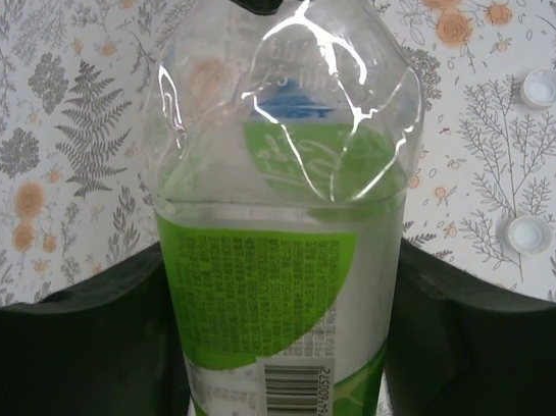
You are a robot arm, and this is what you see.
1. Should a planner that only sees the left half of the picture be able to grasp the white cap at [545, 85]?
no
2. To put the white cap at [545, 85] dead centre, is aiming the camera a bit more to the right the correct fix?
yes
